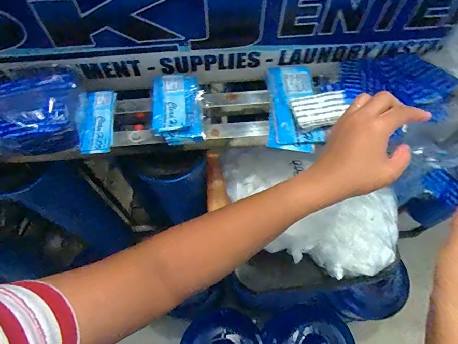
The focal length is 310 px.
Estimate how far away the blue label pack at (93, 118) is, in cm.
42.7
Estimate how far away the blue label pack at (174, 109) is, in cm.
43.0
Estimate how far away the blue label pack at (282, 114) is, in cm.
44.1
